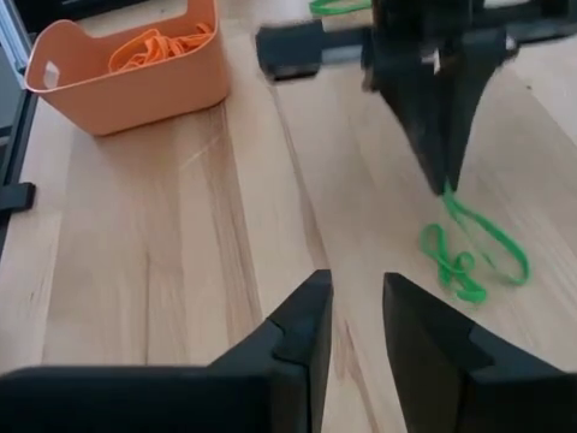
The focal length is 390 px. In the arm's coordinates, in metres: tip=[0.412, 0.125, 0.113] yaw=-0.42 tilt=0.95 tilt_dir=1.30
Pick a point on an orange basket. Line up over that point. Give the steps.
Orange basket: at (109, 102)
Going straight down, the gripper lands at: (388, 371)
Gap right in the picture ≈ -0.196 m
Gap up in the picture ≈ 0.197 m
Picture right, in the arm's axes = (cos(yaw), sin(yaw)) = (cos(-0.42), sin(-0.42)) = (0.913, -0.408)
Picture up, in the arm's axes = (-sin(yaw), cos(yaw)) = (0.408, 0.913)
Move = gap right * picture right + gap up * picture up = -0.196 * (0.913, -0.408) + 0.197 * (0.408, 0.913) = (-0.099, 0.260) m
Target = tip + move = (0.412, 0.125) + (-0.099, 0.260) = (0.313, 0.385) m
Distance to move = sqrt((-0.099)^2 + 0.260^2) = 0.278 m
Lined up already (within 0.02 m)? 0.278 >= 0.02, so no
